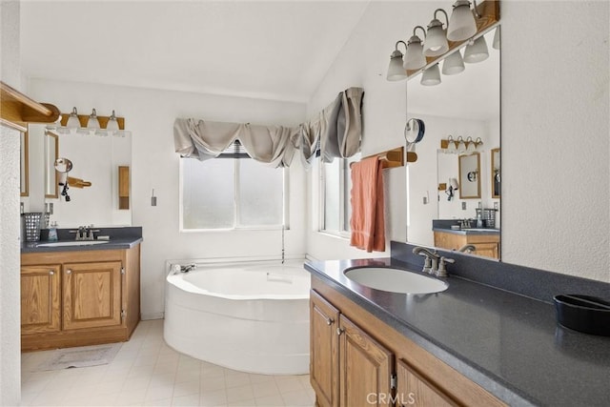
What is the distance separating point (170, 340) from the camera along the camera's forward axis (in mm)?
2801

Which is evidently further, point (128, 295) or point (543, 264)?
point (128, 295)

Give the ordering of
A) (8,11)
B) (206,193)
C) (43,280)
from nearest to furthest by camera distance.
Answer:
1. (8,11)
2. (43,280)
3. (206,193)

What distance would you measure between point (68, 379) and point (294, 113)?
3258 mm

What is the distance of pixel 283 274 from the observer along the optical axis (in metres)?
3.45

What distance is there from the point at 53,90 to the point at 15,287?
9.92ft

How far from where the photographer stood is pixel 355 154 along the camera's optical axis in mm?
2635

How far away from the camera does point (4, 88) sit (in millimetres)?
823

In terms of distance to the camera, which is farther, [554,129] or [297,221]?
[297,221]

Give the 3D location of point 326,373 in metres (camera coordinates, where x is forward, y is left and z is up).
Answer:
(1.67, -0.11, -0.89)

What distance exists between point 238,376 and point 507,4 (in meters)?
2.64

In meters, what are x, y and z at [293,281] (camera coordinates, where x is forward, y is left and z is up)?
(3.39, 0.13, -0.83)

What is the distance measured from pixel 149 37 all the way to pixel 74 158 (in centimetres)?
156

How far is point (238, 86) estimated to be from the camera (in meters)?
3.48

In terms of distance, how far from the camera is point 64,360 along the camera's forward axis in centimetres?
253

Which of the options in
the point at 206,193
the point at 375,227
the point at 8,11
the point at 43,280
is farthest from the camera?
the point at 206,193

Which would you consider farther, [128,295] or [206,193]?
[206,193]

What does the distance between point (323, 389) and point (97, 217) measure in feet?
9.49

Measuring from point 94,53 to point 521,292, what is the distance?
3522mm

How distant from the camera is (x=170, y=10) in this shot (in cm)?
227

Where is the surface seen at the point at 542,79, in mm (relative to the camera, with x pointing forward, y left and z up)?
(1147, -856, 446)

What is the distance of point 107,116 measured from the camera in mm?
3324

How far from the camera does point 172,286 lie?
2846mm
